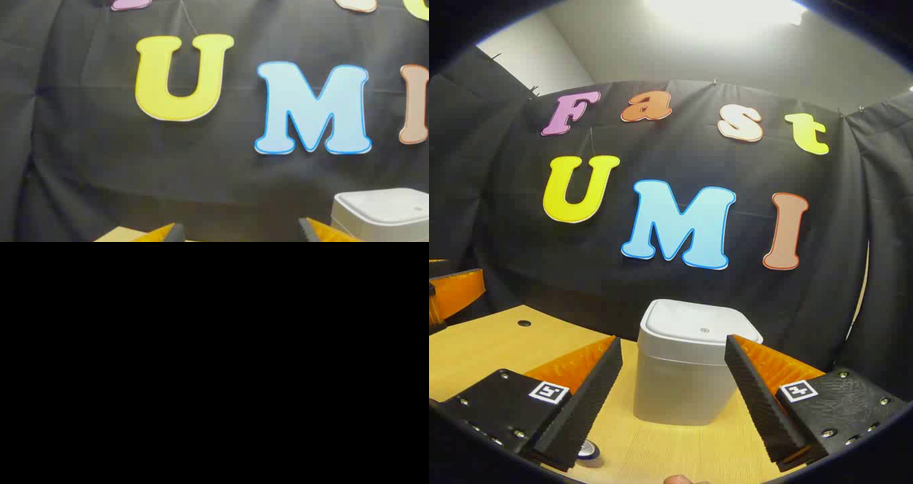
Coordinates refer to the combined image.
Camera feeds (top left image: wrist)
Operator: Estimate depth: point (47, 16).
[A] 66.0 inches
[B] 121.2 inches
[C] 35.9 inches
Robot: C
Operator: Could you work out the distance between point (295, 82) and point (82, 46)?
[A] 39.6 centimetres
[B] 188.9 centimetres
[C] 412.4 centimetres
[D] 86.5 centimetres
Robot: D
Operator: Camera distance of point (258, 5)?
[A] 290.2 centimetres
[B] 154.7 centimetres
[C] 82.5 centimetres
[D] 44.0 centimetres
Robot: C
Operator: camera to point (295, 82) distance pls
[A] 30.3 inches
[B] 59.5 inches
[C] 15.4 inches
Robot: A
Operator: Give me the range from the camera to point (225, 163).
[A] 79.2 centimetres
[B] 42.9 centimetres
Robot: A
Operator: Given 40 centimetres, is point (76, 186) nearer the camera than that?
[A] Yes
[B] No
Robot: B
